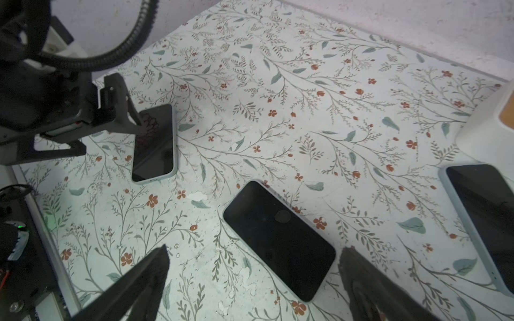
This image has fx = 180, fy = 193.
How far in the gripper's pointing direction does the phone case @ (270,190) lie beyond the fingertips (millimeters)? 166
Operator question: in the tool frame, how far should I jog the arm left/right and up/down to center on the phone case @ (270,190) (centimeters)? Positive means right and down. [2.2, 7.9]
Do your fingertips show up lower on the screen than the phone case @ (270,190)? yes
